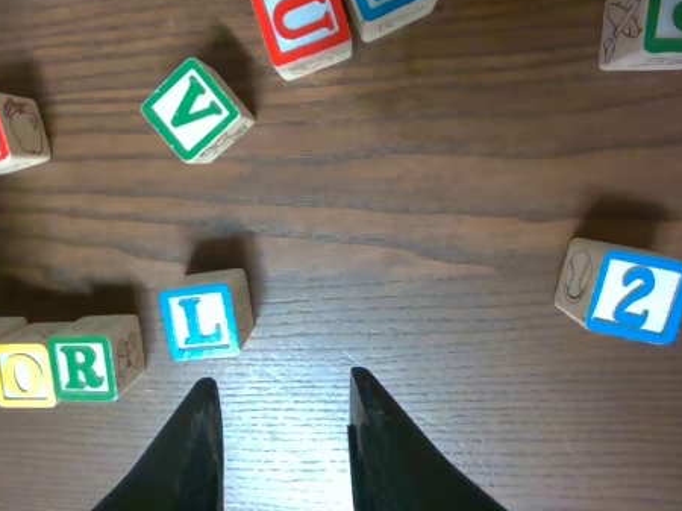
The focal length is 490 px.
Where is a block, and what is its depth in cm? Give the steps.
Position in the image: (625, 288)
Edges: (612, 336), (634, 249)
Size in pixels = sqrt((634 - 612)^2 + (336 - 249)^2) = 90 px
Real size: about 3.2 cm
Distance from the camera = focal length * real size / size in pixels = 490 * 3.2 / 90 = 17.4 cm
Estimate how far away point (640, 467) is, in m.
0.207
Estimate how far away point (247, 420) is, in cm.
23.5
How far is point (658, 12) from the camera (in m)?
0.157
